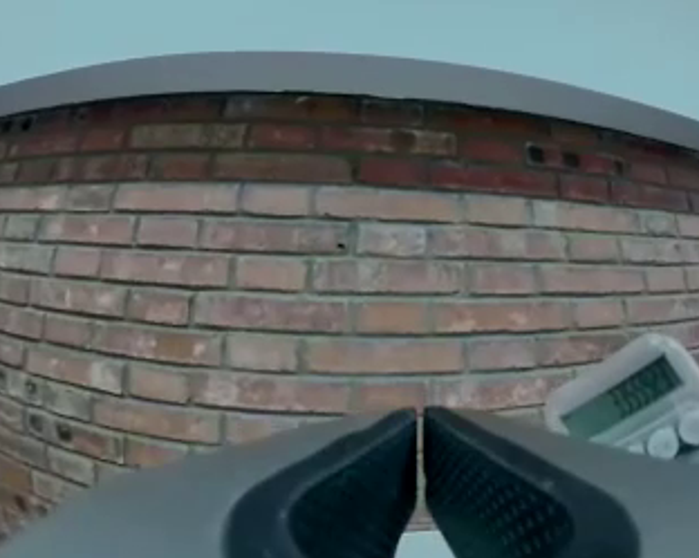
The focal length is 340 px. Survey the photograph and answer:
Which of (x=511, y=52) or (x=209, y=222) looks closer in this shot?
(x=511, y=52)

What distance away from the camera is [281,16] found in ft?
1.333

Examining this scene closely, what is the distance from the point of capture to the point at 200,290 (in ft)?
1.677

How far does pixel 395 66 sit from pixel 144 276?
492 mm

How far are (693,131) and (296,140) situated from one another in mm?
738

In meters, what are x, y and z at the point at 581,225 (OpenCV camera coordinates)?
(0.397, -0.089, 0.490)

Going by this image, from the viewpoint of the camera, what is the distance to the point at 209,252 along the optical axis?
51.8cm

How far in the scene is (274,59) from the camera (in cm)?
41.7

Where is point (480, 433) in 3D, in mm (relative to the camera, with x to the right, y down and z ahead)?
(35, 45, 87)

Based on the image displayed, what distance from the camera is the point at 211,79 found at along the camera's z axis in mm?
467

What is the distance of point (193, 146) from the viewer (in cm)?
54.0

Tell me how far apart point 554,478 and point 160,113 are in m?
0.714

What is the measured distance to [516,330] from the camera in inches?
18.72

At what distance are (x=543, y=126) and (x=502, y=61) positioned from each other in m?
0.194

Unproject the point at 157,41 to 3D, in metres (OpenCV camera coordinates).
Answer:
(-0.298, -0.337, 0.412)

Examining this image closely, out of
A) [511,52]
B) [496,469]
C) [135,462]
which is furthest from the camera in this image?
[135,462]

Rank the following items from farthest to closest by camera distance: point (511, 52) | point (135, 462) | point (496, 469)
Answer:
1. point (135, 462)
2. point (511, 52)
3. point (496, 469)

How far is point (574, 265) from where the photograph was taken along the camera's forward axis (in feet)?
1.583

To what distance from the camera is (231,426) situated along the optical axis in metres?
0.481

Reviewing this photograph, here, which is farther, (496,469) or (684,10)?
(684,10)

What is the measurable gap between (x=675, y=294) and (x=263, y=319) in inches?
29.04
